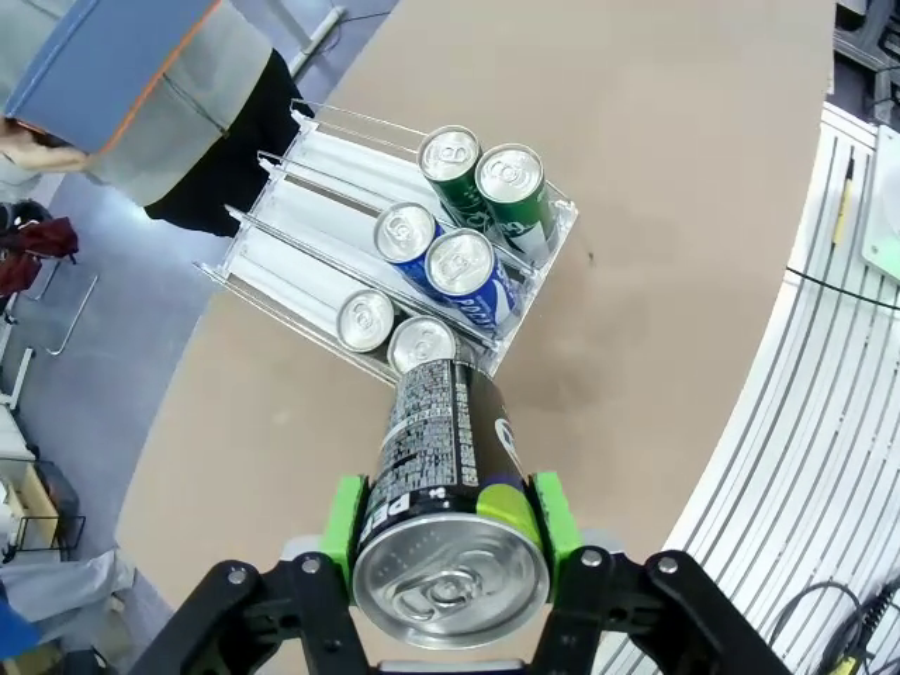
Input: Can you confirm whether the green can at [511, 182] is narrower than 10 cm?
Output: Yes.
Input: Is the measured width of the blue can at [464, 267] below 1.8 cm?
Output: No.
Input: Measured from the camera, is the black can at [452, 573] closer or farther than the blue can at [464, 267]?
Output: Closer.
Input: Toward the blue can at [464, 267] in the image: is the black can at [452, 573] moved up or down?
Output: Up.
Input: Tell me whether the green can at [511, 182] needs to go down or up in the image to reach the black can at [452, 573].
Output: Down.
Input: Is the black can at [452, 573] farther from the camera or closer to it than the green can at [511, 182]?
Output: Closer.
